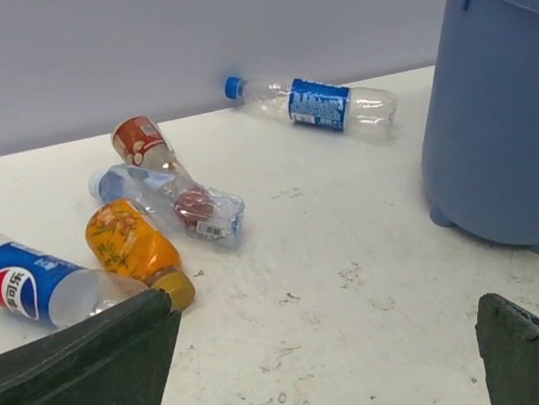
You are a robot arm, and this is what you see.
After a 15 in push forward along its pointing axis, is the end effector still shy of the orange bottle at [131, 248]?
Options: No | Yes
No
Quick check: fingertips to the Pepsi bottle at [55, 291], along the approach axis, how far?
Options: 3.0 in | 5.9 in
5.9 in
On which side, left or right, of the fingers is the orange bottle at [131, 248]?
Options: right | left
left
